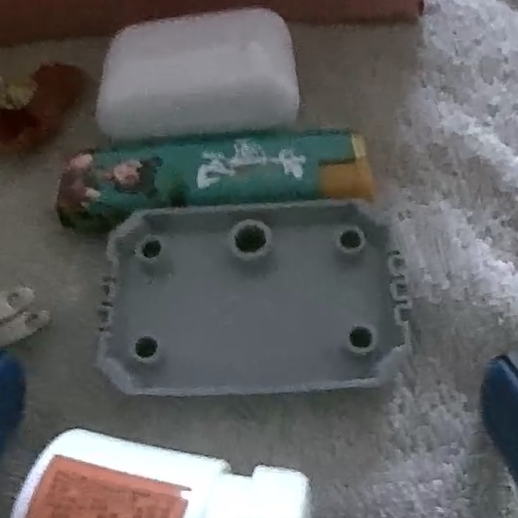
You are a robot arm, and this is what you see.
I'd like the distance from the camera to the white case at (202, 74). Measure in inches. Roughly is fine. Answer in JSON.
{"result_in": 6}
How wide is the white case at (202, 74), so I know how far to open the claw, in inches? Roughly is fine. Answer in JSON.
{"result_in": 2}
